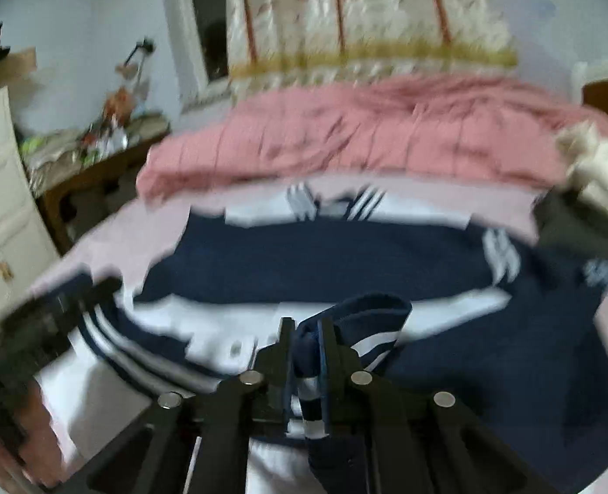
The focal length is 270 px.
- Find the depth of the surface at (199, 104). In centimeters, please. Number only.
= 132.4
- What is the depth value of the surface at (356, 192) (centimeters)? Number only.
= 53.4
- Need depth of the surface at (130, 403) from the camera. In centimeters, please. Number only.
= 18.4
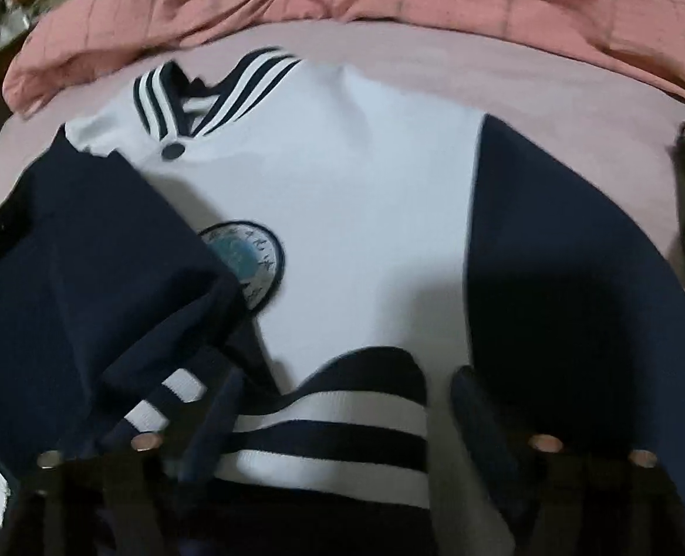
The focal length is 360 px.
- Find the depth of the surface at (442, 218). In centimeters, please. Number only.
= 14.6
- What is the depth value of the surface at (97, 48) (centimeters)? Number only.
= 37.5
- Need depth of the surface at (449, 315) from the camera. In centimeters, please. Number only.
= 12.5
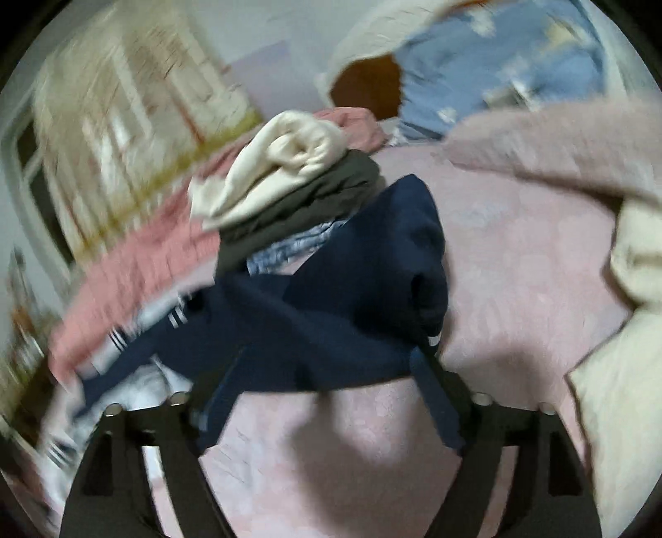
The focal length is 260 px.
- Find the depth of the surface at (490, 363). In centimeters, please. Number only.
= 12.0
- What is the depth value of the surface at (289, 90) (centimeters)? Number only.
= 115.8
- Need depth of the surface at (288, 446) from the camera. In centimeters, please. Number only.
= 14.1
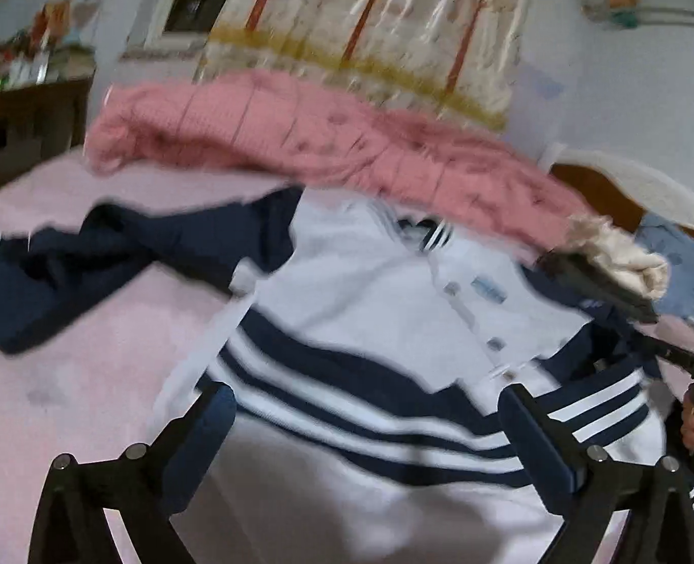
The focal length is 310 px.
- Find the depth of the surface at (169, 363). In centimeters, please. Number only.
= 18.8
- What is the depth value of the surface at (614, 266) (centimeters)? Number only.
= 46.8
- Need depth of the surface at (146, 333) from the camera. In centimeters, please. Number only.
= 20.1
